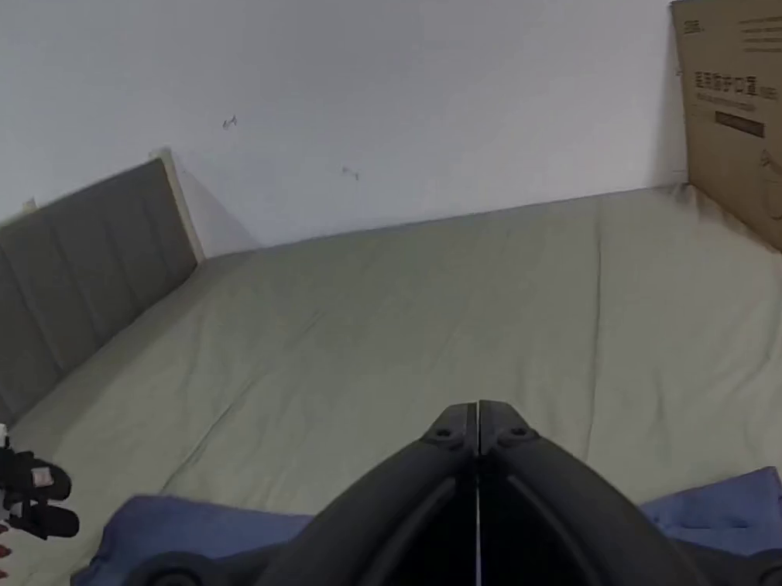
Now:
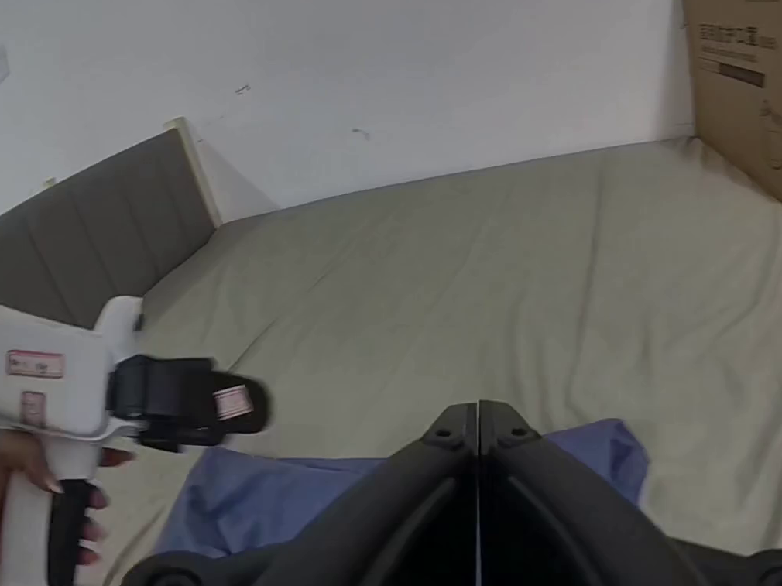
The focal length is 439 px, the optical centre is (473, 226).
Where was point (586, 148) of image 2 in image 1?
[580, 194]
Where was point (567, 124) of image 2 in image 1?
[561, 170]
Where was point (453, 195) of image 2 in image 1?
[446, 241]
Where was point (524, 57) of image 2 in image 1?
[521, 101]
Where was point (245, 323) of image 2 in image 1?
[230, 371]
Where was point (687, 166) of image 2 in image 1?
[684, 214]
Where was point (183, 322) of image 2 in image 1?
[164, 364]
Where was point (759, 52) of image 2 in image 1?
[758, 102]
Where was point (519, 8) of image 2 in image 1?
[517, 52]
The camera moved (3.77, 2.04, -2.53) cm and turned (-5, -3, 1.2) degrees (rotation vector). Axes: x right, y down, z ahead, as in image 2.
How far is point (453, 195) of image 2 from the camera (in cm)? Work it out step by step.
Match in image 1: (446, 241)
Lens distortion: small
Without the rotation = (446, 241) rotated by (5, 3, -1.2) degrees = (469, 203)
Parallax in x = 469 - 453 = 16 px
Pixels from centre = 469 - 473 = -4 px
Depth = (focal length * move right - pixels from centre * move ahead) / parallax = (439 * 3.77 - (-4) * (-2.53)) / 16 = (1655.03 - 10.12) / 16 = 1644.91 / 16 = 102.8 cm
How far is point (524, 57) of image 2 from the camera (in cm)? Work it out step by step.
Match in image 1: (521, 101)
Lens distortion: too large to triangulate
Depth by eye ≈ 107.5 cm
